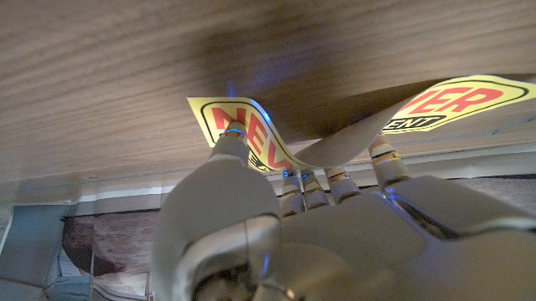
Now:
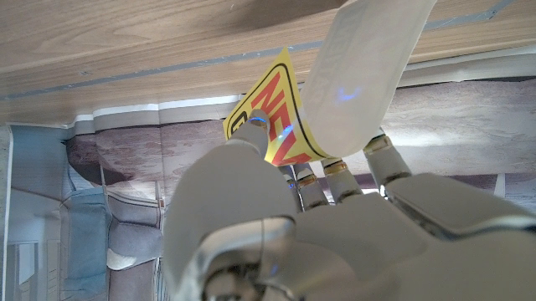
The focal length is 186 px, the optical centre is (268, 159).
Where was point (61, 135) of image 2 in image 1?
[62, 212]
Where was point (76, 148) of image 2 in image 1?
[73, 229]
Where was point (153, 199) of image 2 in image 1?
[142, 295]
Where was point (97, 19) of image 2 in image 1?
[103, 154]
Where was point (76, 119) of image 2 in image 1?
[80, 199]
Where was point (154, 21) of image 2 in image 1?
[158, 152]
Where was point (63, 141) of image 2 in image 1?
[62, 218]
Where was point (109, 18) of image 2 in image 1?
[114, 153]
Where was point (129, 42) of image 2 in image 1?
[134, 162]
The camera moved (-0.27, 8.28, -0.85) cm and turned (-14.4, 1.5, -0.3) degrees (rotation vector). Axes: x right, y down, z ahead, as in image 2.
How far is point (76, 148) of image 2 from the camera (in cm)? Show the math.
Same point in image 1: (73, 229)
Lens distortion: small, but non-square pixels can throw off triangulation
Estimated depth ≈ 59.7 cm
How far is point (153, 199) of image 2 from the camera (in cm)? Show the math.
Same point in image 1: (142, 295)
Lens distortion: small, but non-square pixels can throw off triangulation
Estimated depth ≈ 52.7 cm
